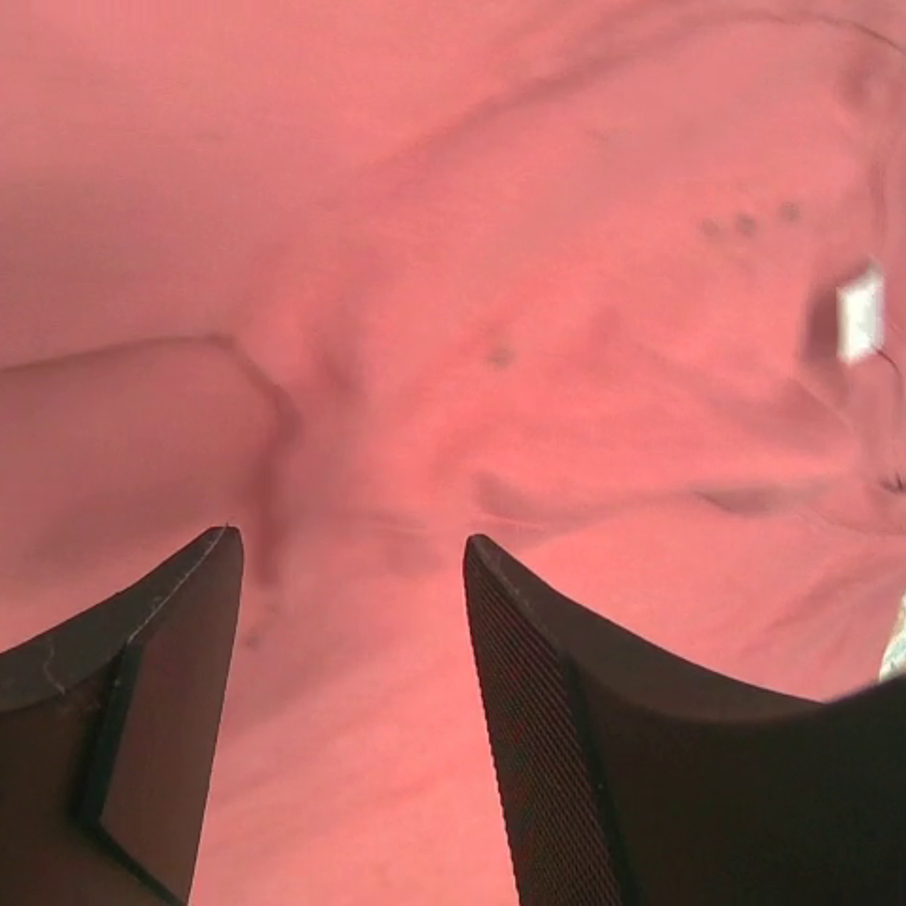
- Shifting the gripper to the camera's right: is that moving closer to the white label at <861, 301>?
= yes
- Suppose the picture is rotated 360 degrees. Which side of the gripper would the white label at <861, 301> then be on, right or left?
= right
